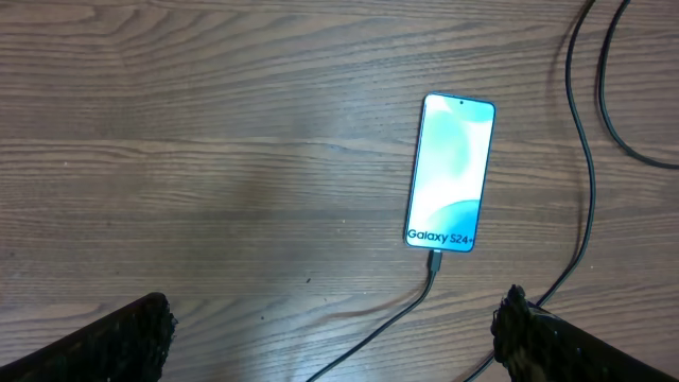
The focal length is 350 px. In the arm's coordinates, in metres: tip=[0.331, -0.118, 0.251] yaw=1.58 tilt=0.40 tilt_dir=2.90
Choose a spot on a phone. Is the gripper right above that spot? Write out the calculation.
Phone: at (458, 118)
Going straight down, the gripper lands at: (312, 207)
Offset right in the picture ≈ 0.148 m
Offset up in the picture ≈ 0.092 m
Picture right, in the arm's axes = (cos(yaw), sin(yaw)) = (cos(1.58), sin(1.58)) = (-0.009, 1.000)
Picture up, in the arm's axes = (-sin(yaw), cos(yaw)) = (-1.000, -0.009)
Move = offset right * picture right + offset up * picture up = 0.148 * (-0.009, 1.000) + 0.092 * (-1.000, -0.009) = (-0.093, 0.147) m
New position = tip + move = (0.331, -0.118) + (-0.093, 0.147) = (0.238, 0.029) m
Distance to move = sqrt((-0.093)^2 + 0.147^2) = 0.174 m
Lined up (within 0.02 m)? 0.174 >= 0.02, so no
